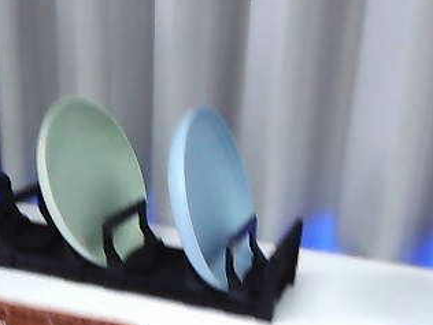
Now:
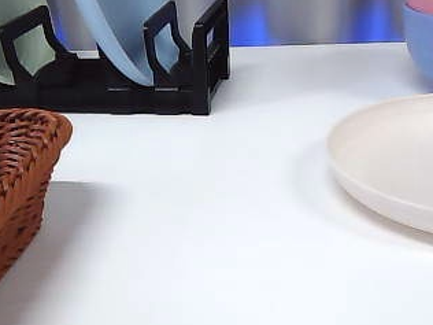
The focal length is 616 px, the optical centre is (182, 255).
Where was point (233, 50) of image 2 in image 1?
[301, 256]
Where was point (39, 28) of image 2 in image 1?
[135, 217]
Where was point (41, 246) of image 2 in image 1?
out of view
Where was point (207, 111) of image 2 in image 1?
[270, 316]
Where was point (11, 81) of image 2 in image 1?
[104, 264]
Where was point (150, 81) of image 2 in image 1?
[224, 288]
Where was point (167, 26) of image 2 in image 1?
[246, 235]
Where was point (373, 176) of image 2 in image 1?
out of view
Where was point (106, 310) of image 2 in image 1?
out of view
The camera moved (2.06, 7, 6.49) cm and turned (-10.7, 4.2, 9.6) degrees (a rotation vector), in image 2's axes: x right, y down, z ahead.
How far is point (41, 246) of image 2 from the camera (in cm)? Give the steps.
Match in image 1: out of view, so can't triangulate
Depth by eye ≈ 39.9 cm
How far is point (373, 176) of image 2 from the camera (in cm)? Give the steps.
Match in image 1: out of view, so can't triangulate
Depth by eye ≈ 42.9 cm
